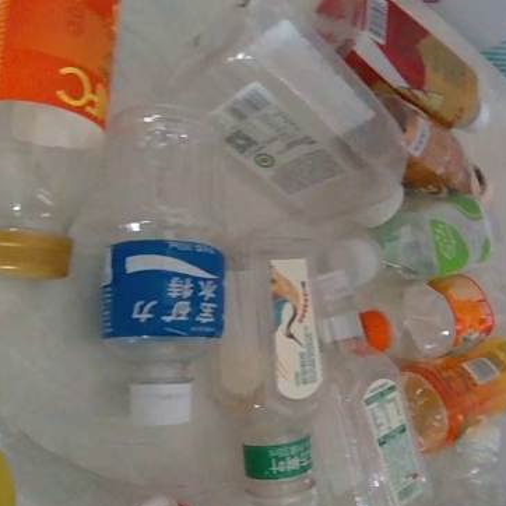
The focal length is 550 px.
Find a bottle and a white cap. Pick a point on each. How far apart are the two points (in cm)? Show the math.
Bottle: pixel (55, 3), depth ≈ 24.5 cm
White cap: pixel (378, 213), depth ≈ 37.3 cm
Offset in the image plane ≈ 18.6 cm
Depth offset = 37.3 − 24.5 = 12.8 cm
Total distance = √(offset in the image plane² + depth offset²) = √(18.6² + 12.8²) = 22.6 cm
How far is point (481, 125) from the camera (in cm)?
48.8
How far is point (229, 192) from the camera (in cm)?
36.0
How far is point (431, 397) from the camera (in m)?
0.370
